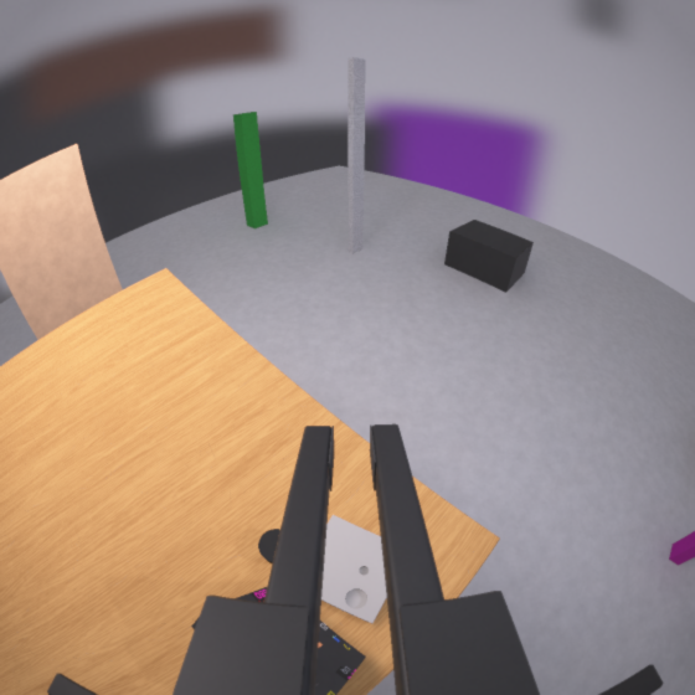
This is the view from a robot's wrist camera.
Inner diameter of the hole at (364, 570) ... 11 millimetres
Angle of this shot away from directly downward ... 48 deg
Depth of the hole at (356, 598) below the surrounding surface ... 6 millimetres
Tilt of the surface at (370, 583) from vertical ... 89 deg
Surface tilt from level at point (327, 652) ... 59 deg
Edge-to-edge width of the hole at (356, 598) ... 23 millimetres
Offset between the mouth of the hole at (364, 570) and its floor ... 6 millimetres
